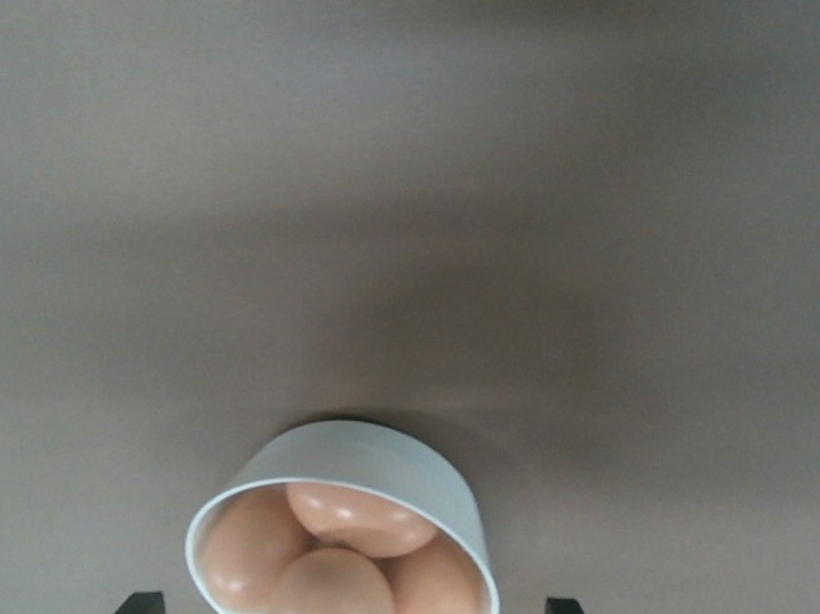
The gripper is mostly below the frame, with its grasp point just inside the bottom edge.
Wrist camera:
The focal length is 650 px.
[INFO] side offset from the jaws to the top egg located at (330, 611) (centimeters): left: 1.2
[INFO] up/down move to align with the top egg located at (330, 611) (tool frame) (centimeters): down: 2.1
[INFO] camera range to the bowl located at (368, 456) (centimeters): 22.2
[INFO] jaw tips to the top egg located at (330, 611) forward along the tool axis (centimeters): 4.1
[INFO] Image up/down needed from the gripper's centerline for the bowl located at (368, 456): up
